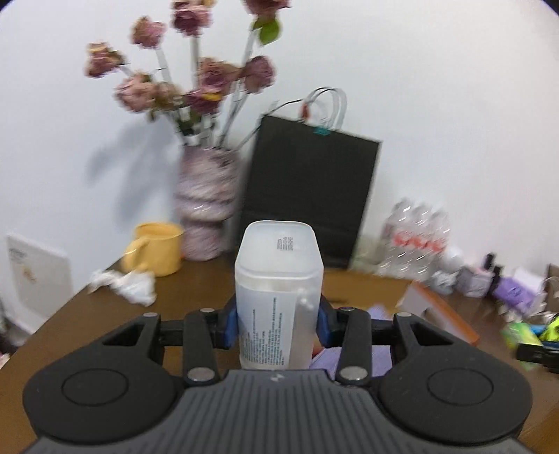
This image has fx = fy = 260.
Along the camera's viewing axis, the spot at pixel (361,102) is 22.5 in out.
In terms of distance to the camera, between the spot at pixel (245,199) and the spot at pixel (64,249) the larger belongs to the spot at pixel (64,249).
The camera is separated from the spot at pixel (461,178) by 24.7 in.
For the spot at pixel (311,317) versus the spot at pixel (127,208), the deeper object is the spot at pixel (127,208).
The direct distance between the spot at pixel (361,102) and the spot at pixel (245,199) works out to 15.0 in.
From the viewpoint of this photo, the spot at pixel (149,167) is 24.0 in away.
